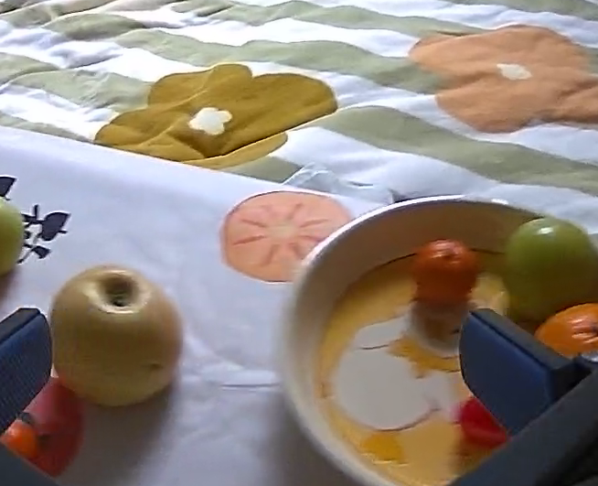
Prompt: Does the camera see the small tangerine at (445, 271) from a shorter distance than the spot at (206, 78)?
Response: Yes.

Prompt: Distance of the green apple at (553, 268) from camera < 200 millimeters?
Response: No.

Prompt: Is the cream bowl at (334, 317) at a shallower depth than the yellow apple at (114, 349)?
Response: No.

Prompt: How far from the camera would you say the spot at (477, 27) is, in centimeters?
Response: About 95.0 centimeters.

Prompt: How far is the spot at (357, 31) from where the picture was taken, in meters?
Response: About 0.949 meters.

